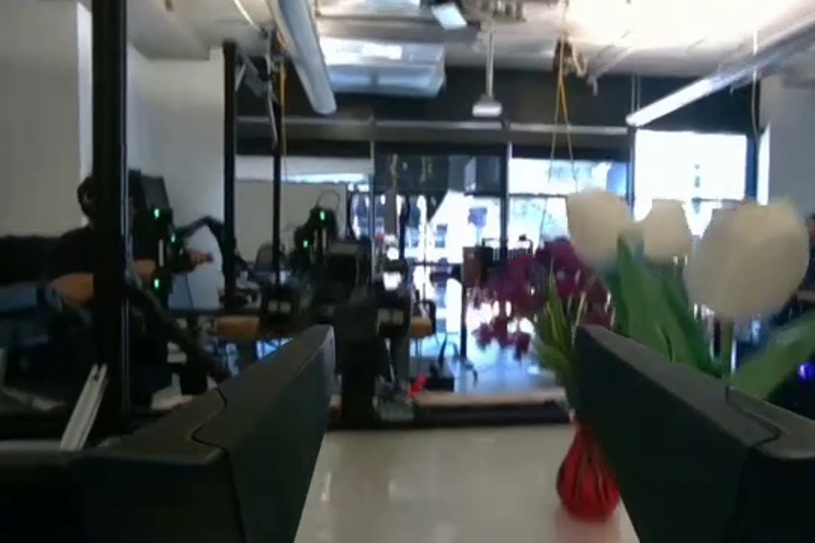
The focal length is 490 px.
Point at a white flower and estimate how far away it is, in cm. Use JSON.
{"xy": [749, 258], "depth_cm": 17.1}
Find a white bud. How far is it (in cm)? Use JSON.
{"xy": [666, 231], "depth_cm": 30.0}
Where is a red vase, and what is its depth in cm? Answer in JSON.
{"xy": [589, 490], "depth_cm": 50.5}
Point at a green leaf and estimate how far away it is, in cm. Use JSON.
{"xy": [770, 367], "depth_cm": 20.1}
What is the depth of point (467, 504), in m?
0.534
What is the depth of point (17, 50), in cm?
366.4
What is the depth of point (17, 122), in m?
3.680
